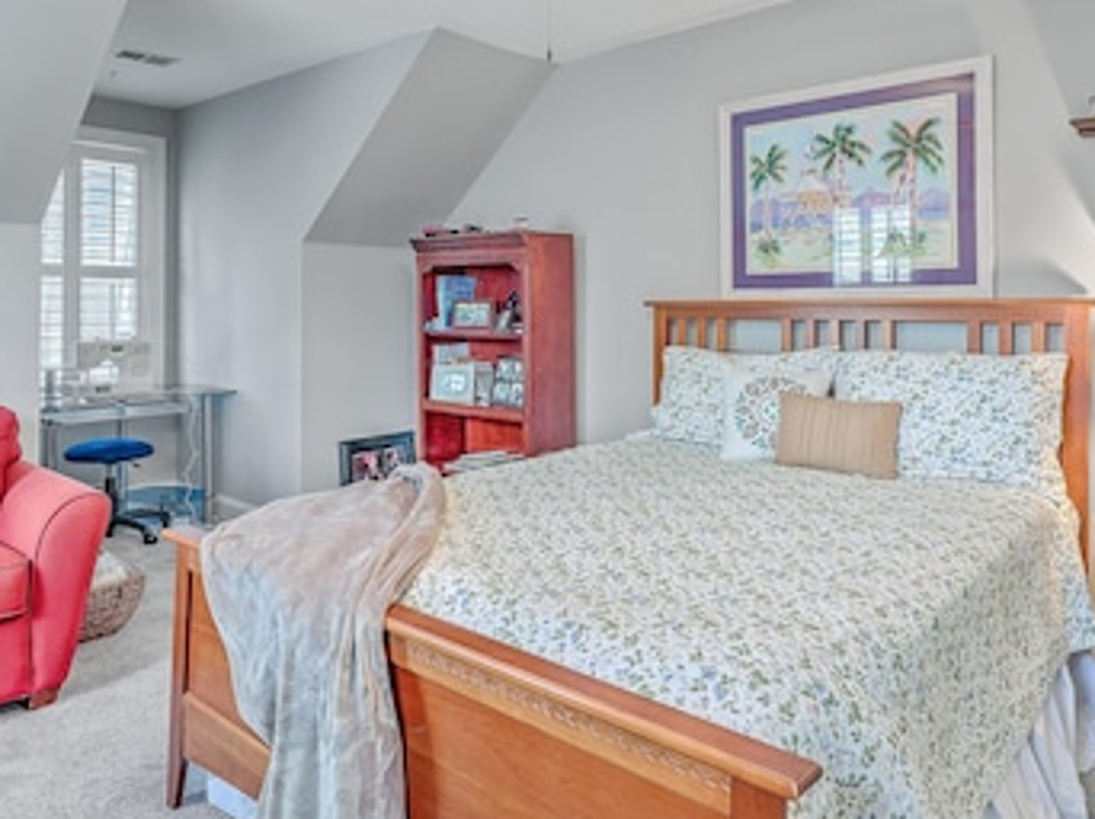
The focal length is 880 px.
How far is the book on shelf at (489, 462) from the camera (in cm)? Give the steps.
Opposite edges: (446, 466), (525, 454)
Real span ≈ 40.2 cm
Span in the image = √((525 - 446)² + (466 - 454)²) = 80 px
Distance from the camera = focal length · real span / span in the image = 880 · 40.2 / 80 = 442.2 cm
